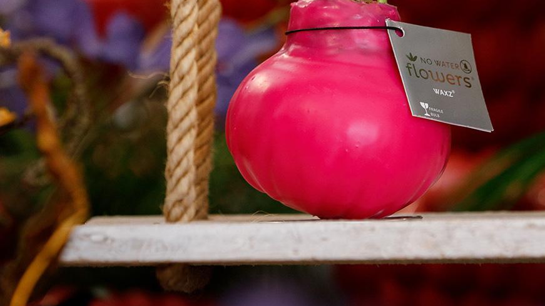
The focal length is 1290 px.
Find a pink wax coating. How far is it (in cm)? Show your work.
Pixel: (335, 119)
Edges: (293, 4), (373, 216)
Size in pixels = √((373 − 293)² + (216 − 4)²) = 227 px
Actual size ≈ 8.9 cm
Distance from the camera = focal length × actual size / size in pixels = 1290 × 8.9 / 227 = 50.6 cm
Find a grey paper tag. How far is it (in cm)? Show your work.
Pixel: (439, 75)
Edges: (390, 19), (481, 130)
Size in pixels = √((481 − 390)² + (130 − 19)²) = 144 px
Actual size ≈ 5.8 cm
Distance from the camera = focal length × actual size / size in pixels = 1290 × 5.8 / 144 = 52.0 cm
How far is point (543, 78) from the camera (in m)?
0.91
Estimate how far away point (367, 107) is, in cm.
49.7
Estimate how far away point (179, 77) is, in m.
0.52
